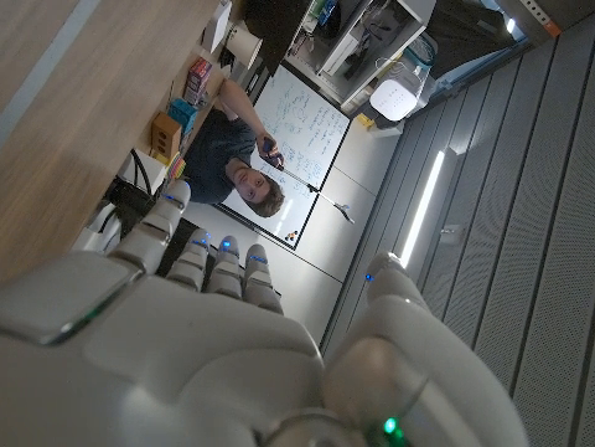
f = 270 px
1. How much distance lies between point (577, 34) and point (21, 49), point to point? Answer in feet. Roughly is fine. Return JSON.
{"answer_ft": 9}
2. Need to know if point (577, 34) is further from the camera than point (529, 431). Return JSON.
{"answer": true}
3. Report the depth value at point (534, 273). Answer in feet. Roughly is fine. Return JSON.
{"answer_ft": 4}
